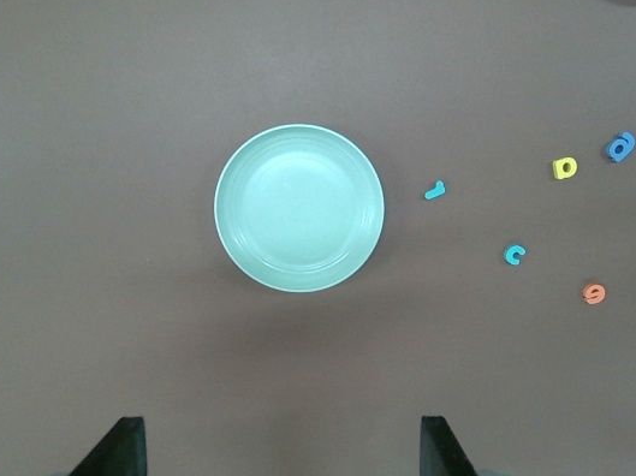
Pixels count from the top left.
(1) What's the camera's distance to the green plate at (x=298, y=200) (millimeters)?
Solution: 559 millimeters
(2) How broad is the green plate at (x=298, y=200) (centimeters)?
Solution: 19.7 centimeters
